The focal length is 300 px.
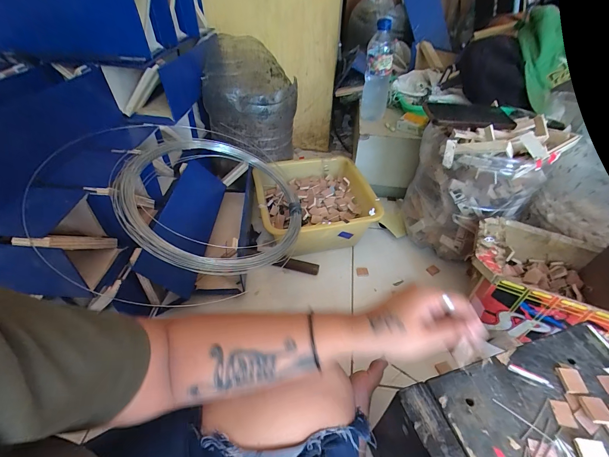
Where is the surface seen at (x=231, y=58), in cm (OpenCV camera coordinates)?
(-19.5, -45.4, 80.2)

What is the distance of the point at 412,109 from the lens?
821mm

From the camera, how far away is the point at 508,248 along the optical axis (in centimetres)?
59.4

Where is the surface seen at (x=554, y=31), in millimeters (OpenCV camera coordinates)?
(632, -499, 759)

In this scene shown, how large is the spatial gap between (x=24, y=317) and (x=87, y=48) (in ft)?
1.973

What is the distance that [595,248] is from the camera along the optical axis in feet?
1.742

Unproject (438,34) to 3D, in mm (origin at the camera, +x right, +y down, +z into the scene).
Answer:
(524, -757, 1171)

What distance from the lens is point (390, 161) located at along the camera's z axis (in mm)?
819

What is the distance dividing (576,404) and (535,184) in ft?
1.291

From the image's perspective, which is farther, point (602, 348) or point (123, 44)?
point (123, 44)

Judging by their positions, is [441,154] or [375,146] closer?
[441,154]

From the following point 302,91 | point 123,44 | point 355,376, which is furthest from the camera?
point 302,91

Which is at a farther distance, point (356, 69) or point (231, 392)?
point (356, 69)

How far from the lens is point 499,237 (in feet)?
1.768

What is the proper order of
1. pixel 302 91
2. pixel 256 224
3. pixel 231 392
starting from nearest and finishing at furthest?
pixel 231 392, pixel 256 224, pixel 302 91

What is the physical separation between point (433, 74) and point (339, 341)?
0.914 metres

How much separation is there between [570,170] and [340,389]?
0.569 metres

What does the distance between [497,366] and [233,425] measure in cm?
29.4

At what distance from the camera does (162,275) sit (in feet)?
1.674

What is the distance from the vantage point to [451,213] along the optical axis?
64.2cm

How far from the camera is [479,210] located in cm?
60.6

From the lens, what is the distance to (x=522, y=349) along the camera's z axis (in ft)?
1.160

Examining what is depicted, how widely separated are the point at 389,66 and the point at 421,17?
23.54 inches
